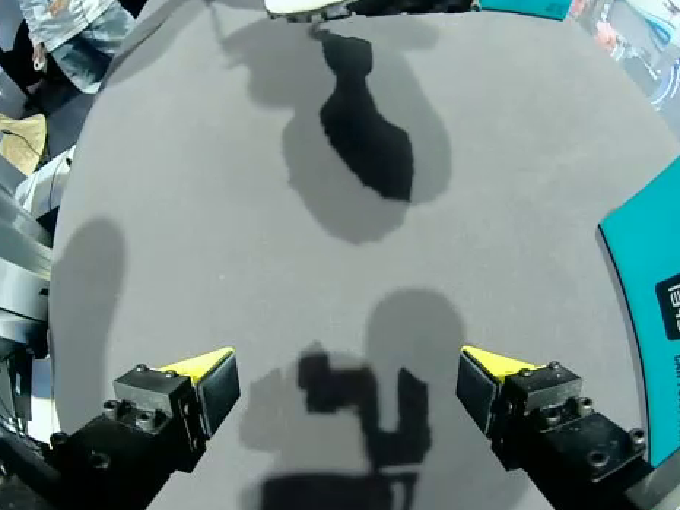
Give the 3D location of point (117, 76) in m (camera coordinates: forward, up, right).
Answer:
(0.372, 0.308, -0.398)

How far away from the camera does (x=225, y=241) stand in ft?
0.82

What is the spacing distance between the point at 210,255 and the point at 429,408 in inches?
8.36

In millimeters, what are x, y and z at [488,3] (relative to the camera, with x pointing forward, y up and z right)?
(352, 428, 252)

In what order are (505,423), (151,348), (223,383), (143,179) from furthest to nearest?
(143,179) > (151,348) > (223,383) > (505,423)

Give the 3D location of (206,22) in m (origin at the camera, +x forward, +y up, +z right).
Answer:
(0.396, 0.408, -0.242)

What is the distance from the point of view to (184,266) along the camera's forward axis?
246 millimetres

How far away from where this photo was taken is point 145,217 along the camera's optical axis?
0.875 feet

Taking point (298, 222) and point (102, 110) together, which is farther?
point (102, 110)

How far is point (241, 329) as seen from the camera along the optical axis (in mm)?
226

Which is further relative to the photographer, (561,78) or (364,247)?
(561,78)

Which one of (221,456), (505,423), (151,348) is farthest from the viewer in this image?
(151,348)

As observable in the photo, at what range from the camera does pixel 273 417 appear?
202 mm

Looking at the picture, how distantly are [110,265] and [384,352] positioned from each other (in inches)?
10.81

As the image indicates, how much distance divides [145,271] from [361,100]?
0.899 feet

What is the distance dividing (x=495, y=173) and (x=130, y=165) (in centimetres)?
39.5

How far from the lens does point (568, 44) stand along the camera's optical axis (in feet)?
1.10

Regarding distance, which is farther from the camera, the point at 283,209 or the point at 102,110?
the point at 102,110

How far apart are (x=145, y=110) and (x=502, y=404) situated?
465mm

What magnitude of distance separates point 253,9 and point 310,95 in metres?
0.29

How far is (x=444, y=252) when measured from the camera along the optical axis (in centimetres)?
23.5

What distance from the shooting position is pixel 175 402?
0.216ft

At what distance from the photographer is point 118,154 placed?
11.88 inches
